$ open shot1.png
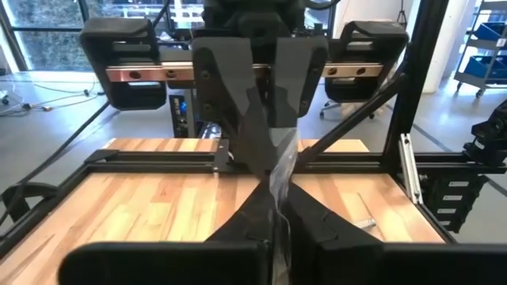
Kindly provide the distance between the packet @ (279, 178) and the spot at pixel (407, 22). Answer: Straight line: 4.74 meters.
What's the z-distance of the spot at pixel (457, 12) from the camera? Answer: Around 3.46 meters.
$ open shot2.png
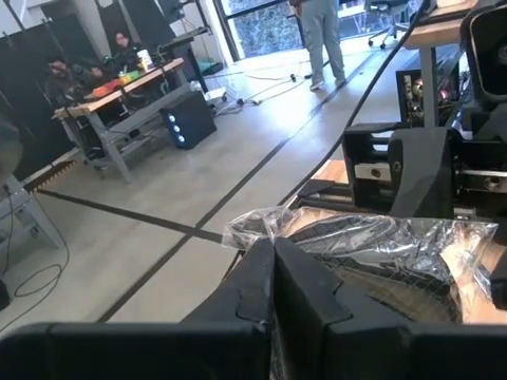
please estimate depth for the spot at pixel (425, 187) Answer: Somewhere near 0.14 meters.
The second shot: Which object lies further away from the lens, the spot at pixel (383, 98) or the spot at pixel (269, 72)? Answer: It's the spot at pixel (269, 72).
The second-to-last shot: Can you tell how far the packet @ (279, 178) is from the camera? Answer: Roughly 0.10 meters.
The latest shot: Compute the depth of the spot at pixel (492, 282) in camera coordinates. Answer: About 0.09 meters.
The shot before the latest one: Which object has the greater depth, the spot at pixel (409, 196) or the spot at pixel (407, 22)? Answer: The spot at pixel (407, 22) lies farther out.
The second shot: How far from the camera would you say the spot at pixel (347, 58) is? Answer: Estimated at 4.68 meters.
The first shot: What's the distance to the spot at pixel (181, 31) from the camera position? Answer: 4.07 meters from the camera.
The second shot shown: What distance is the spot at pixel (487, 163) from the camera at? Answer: That's 0.16 meters.
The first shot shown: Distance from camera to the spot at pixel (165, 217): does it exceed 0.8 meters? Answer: No.
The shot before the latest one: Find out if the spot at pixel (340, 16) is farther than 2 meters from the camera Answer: Yes.
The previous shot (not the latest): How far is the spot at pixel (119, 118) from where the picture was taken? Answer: Estimated at 3.22 meters.
